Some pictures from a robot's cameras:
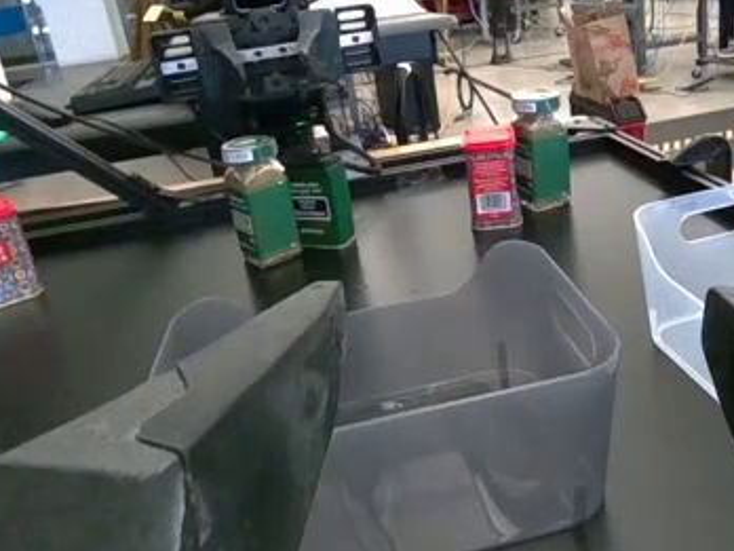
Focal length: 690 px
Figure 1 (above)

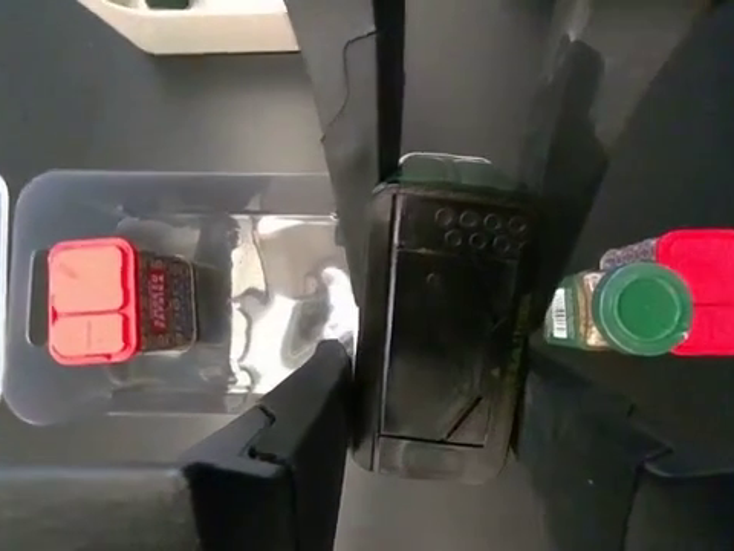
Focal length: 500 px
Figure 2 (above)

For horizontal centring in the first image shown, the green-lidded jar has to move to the right.
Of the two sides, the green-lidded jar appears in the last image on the right.
